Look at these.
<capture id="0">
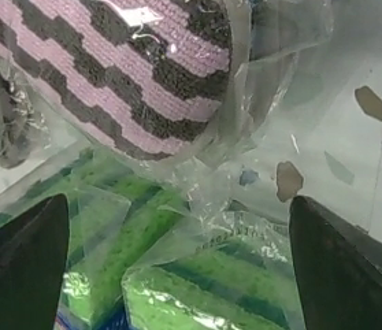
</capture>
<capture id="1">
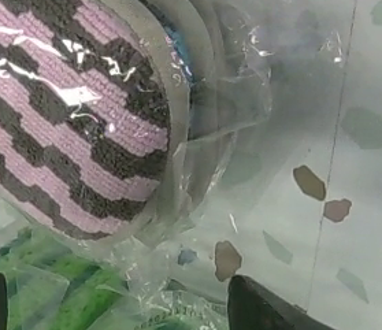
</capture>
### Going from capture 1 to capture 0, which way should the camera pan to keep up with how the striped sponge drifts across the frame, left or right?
Right

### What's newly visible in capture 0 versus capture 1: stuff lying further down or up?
Down

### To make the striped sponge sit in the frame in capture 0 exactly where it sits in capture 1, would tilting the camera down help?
No

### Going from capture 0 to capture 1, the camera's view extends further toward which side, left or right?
Right

